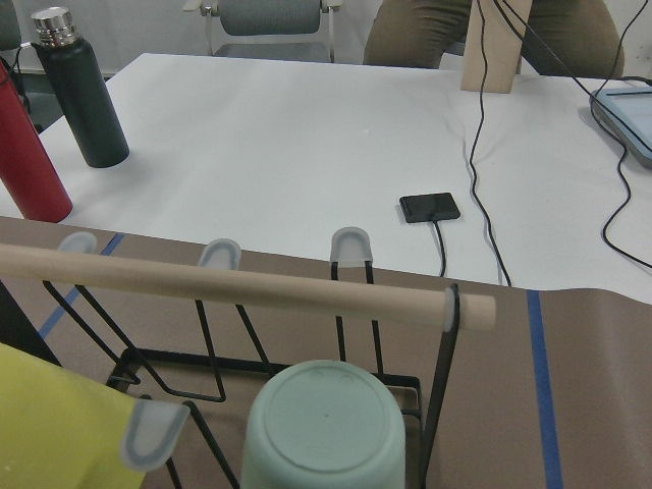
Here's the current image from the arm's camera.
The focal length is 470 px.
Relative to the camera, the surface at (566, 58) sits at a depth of 100.5 cm.
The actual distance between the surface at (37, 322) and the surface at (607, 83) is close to 100.3 cm.
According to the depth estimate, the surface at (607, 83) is 89.9 cm from the camera.
